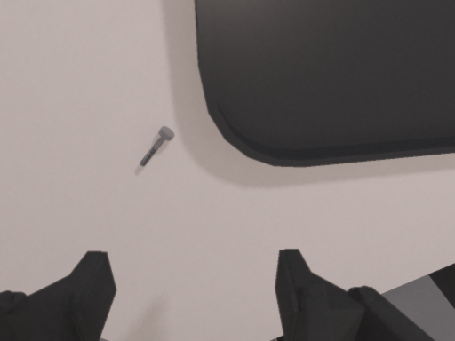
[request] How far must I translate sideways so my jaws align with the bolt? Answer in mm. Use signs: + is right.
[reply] -16
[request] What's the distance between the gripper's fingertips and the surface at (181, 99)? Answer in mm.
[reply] 74
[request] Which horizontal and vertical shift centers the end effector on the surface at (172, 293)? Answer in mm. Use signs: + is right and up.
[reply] -28, -110
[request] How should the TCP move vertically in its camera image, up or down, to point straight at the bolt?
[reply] up
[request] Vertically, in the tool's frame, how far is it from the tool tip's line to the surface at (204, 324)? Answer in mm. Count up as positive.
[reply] -168
